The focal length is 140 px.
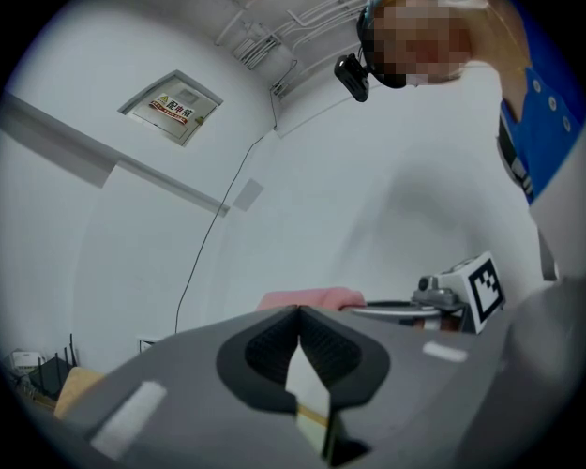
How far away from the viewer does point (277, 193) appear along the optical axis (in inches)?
27.66

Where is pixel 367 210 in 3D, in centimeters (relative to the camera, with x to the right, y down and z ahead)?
(21.6, -7.0, 38.2)

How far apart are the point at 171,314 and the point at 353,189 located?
0.973 meters

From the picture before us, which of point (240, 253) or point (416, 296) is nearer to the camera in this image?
point (416, 296)

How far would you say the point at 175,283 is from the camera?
557mm

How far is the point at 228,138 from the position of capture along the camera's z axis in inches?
30.63

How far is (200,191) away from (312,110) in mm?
947

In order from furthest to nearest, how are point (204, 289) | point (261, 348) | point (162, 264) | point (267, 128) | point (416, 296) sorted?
point (267, 128), point (204, 289), point (162, 264), point (416, 296), point (261, 348)

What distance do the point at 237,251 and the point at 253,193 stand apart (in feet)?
1.144

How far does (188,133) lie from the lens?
2.015 feet

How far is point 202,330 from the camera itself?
0.056 meters

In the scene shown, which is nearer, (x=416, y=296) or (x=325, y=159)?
(x=416, y=296)

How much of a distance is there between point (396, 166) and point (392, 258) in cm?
29.1

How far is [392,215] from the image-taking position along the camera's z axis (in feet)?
1.088

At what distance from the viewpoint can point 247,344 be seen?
51 mm

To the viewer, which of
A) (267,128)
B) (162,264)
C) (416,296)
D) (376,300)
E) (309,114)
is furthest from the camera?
(267,128)

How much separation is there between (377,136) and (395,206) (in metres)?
0.329

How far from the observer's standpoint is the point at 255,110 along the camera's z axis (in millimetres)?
964

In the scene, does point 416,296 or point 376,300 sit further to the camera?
point 376,300

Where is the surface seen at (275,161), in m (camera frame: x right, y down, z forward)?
(-0.116, -0.474, 0.858)

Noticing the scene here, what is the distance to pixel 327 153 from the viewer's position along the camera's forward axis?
1.888 feet

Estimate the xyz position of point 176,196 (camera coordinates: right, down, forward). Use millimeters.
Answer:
(-592, -194, 590)

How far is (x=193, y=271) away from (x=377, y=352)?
0.814m
